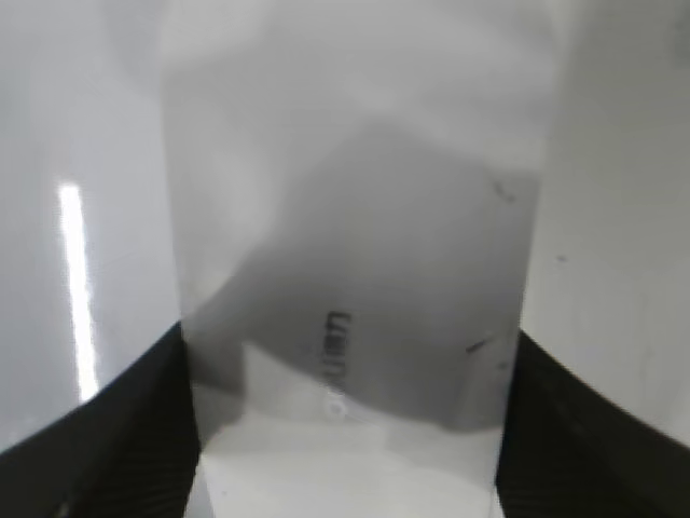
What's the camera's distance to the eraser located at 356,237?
8.5 cm
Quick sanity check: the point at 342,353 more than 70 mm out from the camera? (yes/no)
yes
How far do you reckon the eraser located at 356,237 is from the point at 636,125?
22.1 cm
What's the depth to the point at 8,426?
30.9 cm
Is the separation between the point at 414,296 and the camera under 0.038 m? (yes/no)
no
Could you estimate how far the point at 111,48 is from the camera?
26.1 cm
